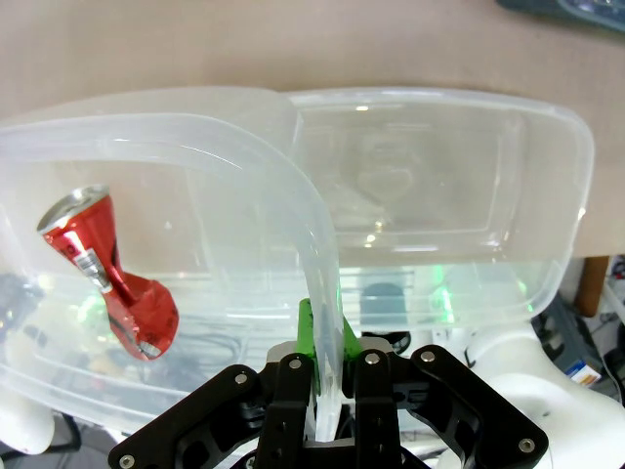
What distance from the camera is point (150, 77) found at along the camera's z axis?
0.308 metres

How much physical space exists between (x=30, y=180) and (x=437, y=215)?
52.8cm

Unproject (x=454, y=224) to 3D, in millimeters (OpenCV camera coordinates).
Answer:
(154, -19, 366)

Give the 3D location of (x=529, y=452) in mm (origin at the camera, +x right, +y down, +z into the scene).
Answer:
(52, 50, 63)

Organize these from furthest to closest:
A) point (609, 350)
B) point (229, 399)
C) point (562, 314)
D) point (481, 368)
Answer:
point (609, 350) → point (562, 314) → point (481, 368) → point (229, 399)

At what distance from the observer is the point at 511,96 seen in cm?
28.9

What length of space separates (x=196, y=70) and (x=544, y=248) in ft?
1.436

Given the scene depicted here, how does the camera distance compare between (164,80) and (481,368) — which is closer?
(164,80)

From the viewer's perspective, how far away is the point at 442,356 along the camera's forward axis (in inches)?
4.09

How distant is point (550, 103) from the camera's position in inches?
11.20

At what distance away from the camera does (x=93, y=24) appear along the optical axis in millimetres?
276

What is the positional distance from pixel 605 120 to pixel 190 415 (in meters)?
0.448

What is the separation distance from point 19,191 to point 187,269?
294 millimetres

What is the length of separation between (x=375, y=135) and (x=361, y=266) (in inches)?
5.97

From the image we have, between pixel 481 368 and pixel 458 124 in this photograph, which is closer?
pixel 458 124

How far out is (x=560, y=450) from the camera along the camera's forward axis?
27.1cm

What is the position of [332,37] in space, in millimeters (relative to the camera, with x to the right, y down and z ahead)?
(18, -183, 281)

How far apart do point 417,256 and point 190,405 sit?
340 millimetres

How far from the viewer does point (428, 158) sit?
13.05 inches

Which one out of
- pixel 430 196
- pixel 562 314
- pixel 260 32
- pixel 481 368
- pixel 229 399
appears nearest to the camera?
pixel 229 399

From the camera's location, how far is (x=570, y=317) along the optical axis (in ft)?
4.401

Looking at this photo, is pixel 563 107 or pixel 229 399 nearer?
pixel 229 399

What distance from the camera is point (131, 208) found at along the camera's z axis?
1.271ft
